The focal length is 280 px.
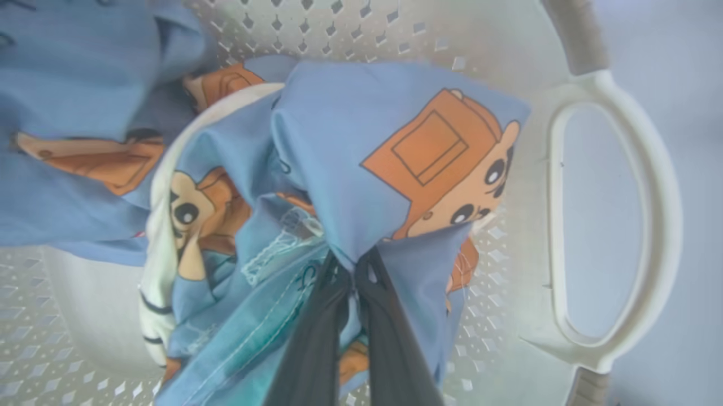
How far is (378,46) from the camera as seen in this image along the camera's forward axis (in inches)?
5.34

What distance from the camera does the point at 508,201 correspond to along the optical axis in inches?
6.35

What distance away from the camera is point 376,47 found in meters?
0.136

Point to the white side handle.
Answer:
[656, 225]
